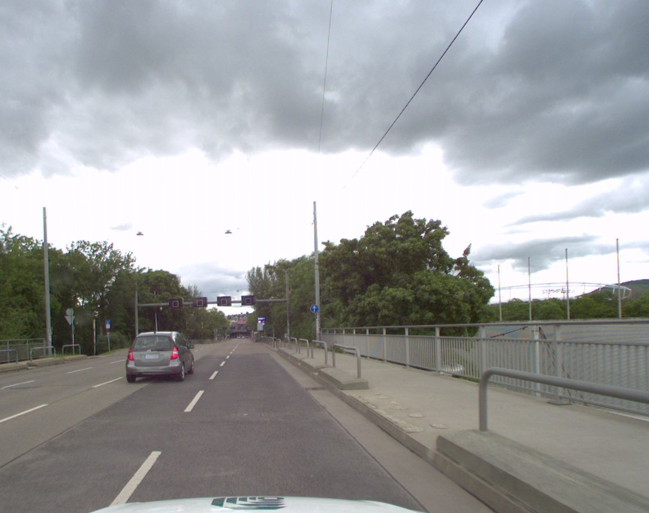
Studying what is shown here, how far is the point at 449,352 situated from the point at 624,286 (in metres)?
37.6

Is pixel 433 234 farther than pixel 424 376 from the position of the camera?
Yes

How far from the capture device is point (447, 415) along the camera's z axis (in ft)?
22.2

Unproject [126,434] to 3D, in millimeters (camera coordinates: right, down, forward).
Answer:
(-2894, 2559, 5845)

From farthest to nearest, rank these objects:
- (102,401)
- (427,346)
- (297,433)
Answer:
(427,346), (102,401), (297,433)

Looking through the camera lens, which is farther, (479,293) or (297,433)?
(479,293)

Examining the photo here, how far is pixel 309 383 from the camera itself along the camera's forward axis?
40.0 ft

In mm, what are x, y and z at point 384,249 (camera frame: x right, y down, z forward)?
(2976, -276, 24640)

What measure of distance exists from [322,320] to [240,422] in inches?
1150

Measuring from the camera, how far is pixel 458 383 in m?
10.3

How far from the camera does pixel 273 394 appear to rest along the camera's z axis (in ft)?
33.2

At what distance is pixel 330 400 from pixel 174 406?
325cm

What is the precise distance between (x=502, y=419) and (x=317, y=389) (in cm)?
522

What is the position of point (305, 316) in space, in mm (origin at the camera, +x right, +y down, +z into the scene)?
(-2063, 6195, 46693)

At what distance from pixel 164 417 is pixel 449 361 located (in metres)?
7.32

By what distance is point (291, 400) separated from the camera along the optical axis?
913 cm

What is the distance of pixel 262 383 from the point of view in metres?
12.2

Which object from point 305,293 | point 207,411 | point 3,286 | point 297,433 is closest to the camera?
point 297,433

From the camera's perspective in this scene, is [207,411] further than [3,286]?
No

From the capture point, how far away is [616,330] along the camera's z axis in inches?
1087

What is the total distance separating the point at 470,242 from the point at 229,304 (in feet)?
123

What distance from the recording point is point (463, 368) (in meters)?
10.9

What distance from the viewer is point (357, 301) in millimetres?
26720
